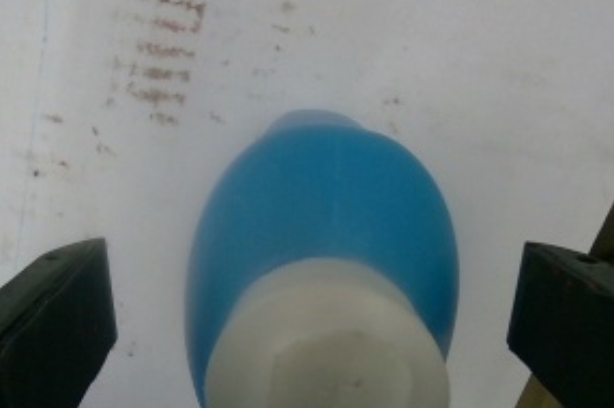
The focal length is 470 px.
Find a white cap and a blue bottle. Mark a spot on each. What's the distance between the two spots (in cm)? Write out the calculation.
White cap: at (329, 389), depth ≈ 5.2 cm
Blue bottle: at (323, 288), depth ≈ 5.9 cm
Offset across the image ≈ 1.1 cm
Depth offset = 5.9 - 5.2 = 0.7 cm
Total distance = √(offset across the image² + depth offset²) = √(1.1² + 0.7²) = 1.3 cm
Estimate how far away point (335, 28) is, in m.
0.23
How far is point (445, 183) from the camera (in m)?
0.24
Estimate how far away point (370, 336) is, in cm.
5.1
